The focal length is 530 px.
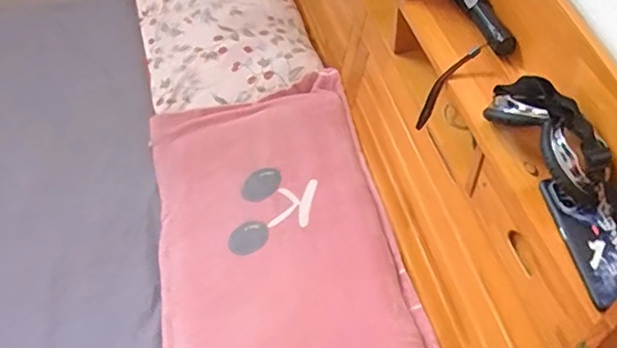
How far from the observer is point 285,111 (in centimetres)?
122.0

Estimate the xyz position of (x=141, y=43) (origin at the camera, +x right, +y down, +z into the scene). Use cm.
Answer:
(-45.1, -34.9, 153.2)

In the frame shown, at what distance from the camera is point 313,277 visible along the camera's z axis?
3.015 ft

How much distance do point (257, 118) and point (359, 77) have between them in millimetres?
244

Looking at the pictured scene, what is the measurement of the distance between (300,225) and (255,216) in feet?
0.324

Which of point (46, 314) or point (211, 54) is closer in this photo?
point (46, 314)

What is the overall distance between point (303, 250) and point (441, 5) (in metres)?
0.468

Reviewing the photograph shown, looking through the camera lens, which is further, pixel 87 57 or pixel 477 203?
pixel 87 57

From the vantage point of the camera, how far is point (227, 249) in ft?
3.308

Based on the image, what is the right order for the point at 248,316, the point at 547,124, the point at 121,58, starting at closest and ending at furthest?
the point at 547,124 < the point at 248,316 < the point at 121,58

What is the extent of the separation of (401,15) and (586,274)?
0.528 metres

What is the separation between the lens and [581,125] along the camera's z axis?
54.7 centimetres

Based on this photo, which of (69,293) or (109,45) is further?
(109,45)

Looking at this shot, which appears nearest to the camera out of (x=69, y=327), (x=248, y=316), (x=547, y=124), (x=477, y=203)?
(x=547, y=124)

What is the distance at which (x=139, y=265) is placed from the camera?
1097 mm

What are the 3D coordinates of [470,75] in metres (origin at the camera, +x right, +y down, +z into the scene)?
(0.221, -0.131, 0.728)

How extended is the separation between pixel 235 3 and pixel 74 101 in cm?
52.3

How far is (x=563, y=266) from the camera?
548mm

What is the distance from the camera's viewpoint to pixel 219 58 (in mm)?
1307

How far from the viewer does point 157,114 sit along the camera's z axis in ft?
4.269

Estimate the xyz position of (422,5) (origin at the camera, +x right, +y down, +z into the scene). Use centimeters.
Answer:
(18.0, -26.0, 85.6)

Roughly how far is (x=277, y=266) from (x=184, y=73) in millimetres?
589

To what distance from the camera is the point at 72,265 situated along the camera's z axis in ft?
3.864
